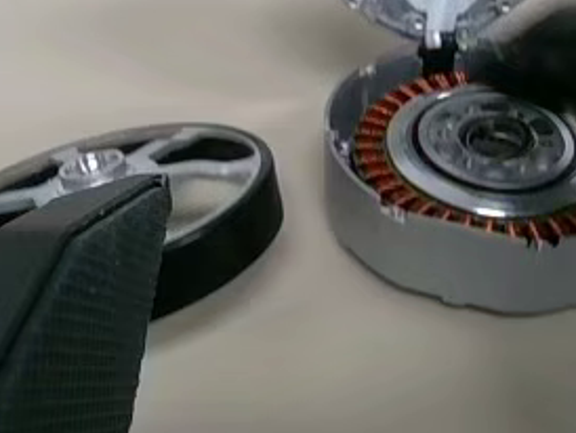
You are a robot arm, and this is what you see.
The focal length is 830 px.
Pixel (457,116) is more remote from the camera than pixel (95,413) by 14.7 centimetres.
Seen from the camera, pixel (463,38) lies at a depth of 25.1 centimetres.
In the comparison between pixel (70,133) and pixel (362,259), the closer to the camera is pixel (362,259).
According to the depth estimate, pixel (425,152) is 21.8 centimetres from the camera.
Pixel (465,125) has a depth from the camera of 22.6 centimetres.
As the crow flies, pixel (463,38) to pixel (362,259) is 8.5 centimetres.
